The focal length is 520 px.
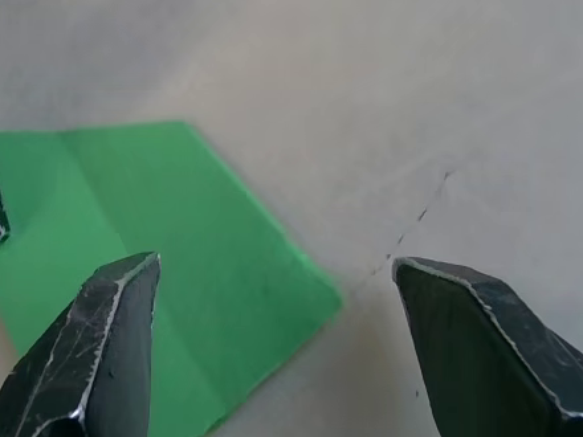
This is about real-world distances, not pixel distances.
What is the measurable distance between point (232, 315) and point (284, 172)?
39 millimetres

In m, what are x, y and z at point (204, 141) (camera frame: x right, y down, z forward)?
(-0.025, -0.022, 0.148)

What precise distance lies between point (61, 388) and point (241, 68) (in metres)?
0.115

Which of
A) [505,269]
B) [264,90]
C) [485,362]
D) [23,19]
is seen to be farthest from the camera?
[23,19]

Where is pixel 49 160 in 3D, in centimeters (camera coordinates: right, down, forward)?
(-7.9, -1.9, 16.3)

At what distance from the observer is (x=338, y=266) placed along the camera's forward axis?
0.392 feet

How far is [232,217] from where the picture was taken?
133mm

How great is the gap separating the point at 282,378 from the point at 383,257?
0.034 metres

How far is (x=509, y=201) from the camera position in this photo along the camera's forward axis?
0.116 m

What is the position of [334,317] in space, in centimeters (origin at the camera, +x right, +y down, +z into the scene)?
(0.9, 2.1, 11.5)

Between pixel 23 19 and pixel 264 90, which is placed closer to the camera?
pixel 264 90

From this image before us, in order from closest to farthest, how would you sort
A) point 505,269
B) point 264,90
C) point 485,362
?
point 485,362 < point 505,269 < point 264,90

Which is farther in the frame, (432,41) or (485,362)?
(432,41)

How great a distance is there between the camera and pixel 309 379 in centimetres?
11.0

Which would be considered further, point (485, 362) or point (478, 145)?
point (478, 145)

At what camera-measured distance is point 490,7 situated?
136 mm

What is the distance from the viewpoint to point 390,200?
0.123m

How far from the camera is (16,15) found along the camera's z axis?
205mm

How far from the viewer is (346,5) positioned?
15.1 cm

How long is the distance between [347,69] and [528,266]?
0.224 ft

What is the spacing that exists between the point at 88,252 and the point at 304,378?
0.244 ft

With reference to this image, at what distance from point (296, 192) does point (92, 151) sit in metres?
0.071

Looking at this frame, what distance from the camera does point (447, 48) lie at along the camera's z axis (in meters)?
0.135
